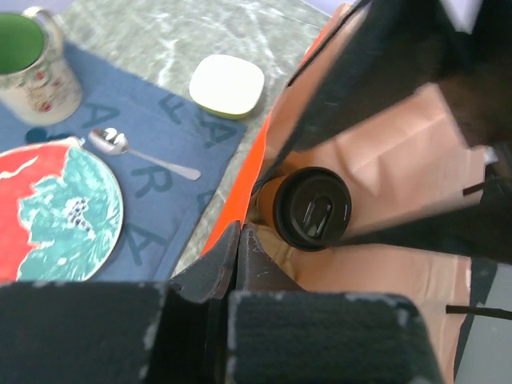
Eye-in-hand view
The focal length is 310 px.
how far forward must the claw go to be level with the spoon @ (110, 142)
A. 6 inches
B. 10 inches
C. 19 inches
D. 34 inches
B.
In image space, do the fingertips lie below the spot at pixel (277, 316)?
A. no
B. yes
A.
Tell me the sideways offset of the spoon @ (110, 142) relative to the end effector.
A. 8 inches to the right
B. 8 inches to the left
B.
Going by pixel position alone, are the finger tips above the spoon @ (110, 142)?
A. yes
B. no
B.
